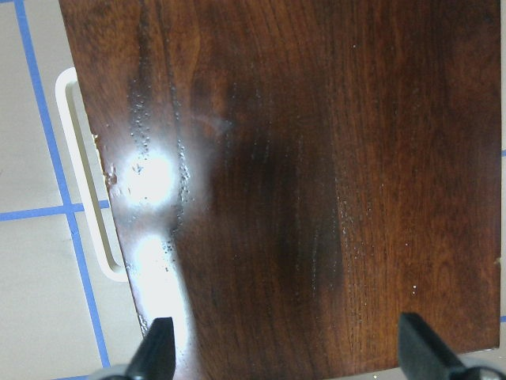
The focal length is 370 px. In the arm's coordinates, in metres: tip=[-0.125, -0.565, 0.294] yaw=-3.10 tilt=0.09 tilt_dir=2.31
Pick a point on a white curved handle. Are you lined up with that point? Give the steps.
White curved handle: pixel (67, 78)
Where the gripper would land: (266, 252)
Gap right in the image ≈ -0.137 m
Gap up in the image ≈ 0.121 m
Image right, in the arm's axes = (cos(yaw), sin(yaw)) = (cos(-3.10), sin(-3.10)) = (-0.999, -0.042)
Image up, in the arm's axes = (-sin(yaw), cos(yaw)) = (0.042, -0.999)
Move = gap right * image right + gap up * image up = -0.137 * (-0.999, -0.042) + 0.121 * (0.042, -0.999) = (0.142, -0.115) m
New position = tip + move = (-0.125, -0.565) + (0.142, -0.115) = (0.017, -0.680) m
Length of the move = sqrt(0.142^2 + (-0.115)^2) = 0.183 m
Lined up (within 0.02 m)? 0.183 >= 0.02, so no
